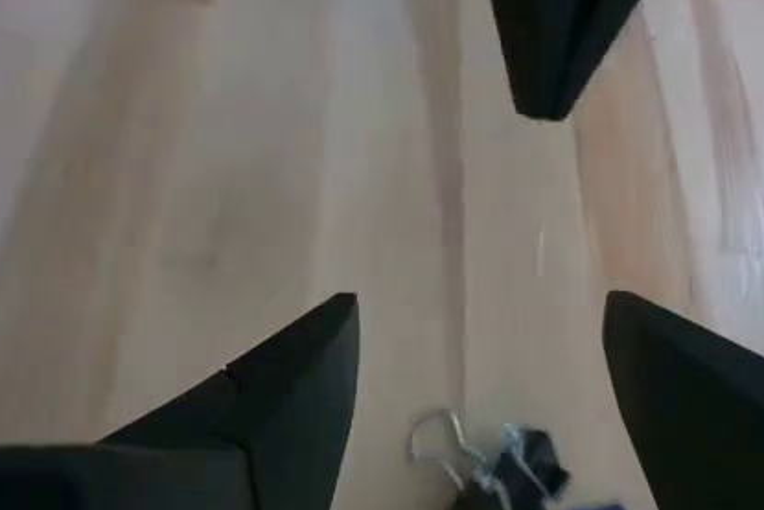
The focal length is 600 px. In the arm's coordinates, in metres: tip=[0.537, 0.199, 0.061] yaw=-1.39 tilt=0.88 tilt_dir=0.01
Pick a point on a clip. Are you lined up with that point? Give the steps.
Clip: at (486, 474)
Going straight down, the gripper lands at: (425, 408)
Error right in the picture ≈ 0.017 m
Error up in the picture ≈ -0.017 m
Picture right, in the arm's axes = (cos(yaw), sin(yaw)) = (cos(-1.39), sin(-1.39)) = (0.180, -0.984)
Picture up, in the arm's axes = (-sin(yaw), cos(yaw)) = (0.984, 0.180)
Move = error right × picture right + error up × picture up = 0.017 × (0.180, -0.984) + (-0.017) × (0.984, 0.180) = (-0.014, -0.020) m
Target = tip + move = (0.537, 0.199) + (-0.014, -0.020) = (0.523, 0.179) m
Distance to move = √((-0.014)² + (-0.020)²) = 0.024 m
Lined up (within 0.02 m)? 0.024 ≥ 0.02, so no
